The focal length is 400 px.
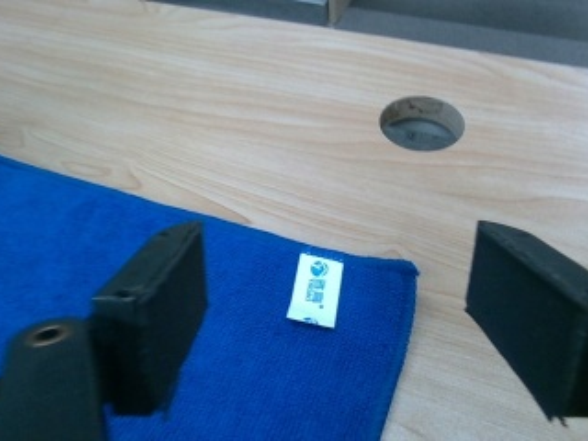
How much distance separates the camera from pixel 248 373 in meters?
0.160

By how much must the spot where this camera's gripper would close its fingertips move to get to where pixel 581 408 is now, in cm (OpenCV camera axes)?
(3.8, 2.4, -4.5)

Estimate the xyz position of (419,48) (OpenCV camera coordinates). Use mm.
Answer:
(90, -123, 282)

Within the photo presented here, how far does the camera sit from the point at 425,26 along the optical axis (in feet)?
4.358

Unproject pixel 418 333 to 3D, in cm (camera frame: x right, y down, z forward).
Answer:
(5.2, 4.7, 16.4)

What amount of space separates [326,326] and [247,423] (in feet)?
0.157

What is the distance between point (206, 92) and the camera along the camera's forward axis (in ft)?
0.909

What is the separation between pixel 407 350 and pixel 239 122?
0.554ft

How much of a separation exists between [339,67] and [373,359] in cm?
20.3

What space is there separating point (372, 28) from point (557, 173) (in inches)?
52.04

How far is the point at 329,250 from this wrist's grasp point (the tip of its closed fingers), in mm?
79

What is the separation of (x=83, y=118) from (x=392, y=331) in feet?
0.796

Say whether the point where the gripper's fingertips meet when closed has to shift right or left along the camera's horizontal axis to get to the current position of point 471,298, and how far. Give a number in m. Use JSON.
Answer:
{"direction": "right", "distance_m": 0.031}

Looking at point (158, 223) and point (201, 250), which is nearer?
point (201, 250)

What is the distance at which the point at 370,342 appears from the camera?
16.2 centimetres

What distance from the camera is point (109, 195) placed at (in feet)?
0.742

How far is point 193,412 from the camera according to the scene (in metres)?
0.154

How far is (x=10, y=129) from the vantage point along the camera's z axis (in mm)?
274

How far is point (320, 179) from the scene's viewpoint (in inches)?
8.65

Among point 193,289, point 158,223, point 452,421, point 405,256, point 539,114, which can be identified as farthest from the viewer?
point 539,114

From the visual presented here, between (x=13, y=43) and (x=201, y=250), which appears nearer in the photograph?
(x=201, y=250)

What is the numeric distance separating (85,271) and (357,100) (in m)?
0.185

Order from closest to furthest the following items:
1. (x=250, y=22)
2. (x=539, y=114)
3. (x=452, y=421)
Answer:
1. (x=452, y=421)
2. (x=539, y=114)
3. (x=250, y=22)

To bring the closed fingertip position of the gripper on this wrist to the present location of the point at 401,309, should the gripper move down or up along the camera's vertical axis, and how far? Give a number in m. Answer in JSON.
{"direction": "down", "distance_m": 0.030}

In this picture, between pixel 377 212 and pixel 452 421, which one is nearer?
pixel 452 421

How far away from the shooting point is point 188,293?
0.085 meters

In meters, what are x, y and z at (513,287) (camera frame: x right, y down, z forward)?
(0.044, 0.014, 0.079)
